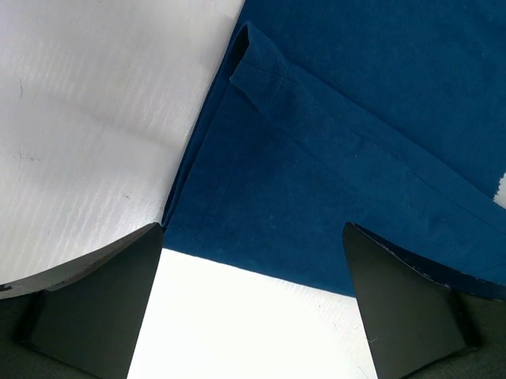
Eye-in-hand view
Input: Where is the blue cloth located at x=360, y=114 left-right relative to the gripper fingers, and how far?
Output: The lateral move that lines the hand up with the blue cloth located at x=360, y=114 is 7.1 centimetres to the right.
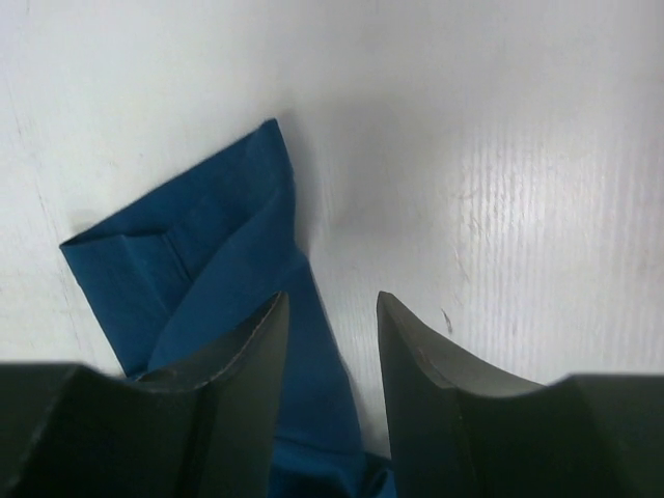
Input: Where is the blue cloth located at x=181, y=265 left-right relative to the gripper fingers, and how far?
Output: The lateral move that lines the hand up with the blue cloth located at x=181, y=265 is 7.8 centimetres to the left.
